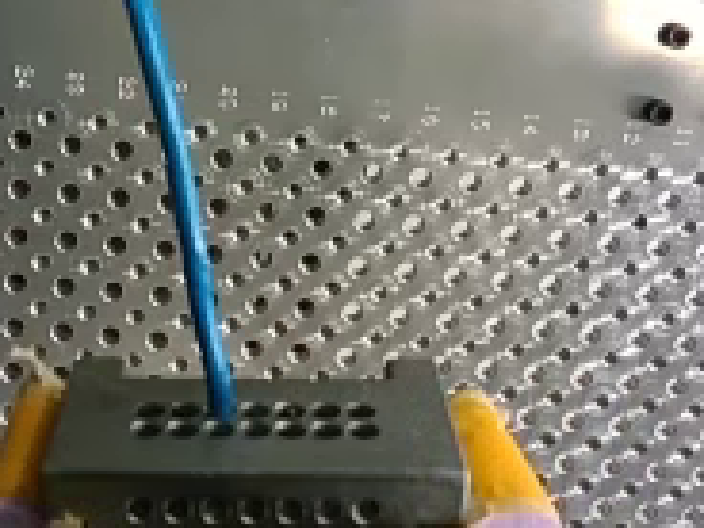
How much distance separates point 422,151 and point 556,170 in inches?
2.13

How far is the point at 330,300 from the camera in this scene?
1.563 ft

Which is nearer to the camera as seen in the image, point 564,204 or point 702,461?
point 564,204

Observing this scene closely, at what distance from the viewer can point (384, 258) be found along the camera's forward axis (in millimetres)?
473

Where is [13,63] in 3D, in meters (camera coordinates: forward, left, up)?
(0.433, 0.130, 0.077)

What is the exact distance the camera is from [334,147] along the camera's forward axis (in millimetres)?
456

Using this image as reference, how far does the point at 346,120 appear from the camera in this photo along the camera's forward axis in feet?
1.487

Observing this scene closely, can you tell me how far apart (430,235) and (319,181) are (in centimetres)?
5.1

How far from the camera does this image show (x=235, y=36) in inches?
17.26

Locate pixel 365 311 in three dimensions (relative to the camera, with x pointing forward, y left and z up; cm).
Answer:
(47.9, -0.5, -2.0)

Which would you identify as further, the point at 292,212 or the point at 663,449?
the point at 663,449

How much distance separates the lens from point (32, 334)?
469 millimetres

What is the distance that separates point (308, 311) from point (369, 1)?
0.129m

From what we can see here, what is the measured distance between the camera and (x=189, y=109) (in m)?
0.445

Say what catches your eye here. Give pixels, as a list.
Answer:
- dark connector (258, 426)

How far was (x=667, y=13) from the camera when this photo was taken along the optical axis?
1.485 ft

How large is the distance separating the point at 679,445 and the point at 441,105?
0.184 metres

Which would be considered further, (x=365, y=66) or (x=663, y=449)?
(x=663, y=449)
